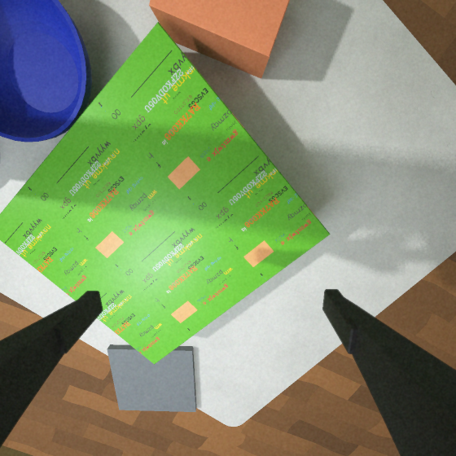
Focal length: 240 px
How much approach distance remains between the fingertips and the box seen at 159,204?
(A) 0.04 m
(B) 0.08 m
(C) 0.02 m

B

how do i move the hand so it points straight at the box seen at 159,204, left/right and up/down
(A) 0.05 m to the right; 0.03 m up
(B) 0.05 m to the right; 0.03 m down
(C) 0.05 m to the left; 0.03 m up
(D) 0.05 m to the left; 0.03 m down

C

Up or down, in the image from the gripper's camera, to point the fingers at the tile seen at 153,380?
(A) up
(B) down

B

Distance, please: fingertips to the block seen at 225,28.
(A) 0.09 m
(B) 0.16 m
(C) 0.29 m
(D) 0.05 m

B

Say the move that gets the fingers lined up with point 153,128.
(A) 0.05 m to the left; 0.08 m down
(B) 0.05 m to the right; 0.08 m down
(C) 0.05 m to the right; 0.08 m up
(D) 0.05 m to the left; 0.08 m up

D

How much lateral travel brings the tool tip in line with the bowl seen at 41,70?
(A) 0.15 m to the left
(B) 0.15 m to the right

A

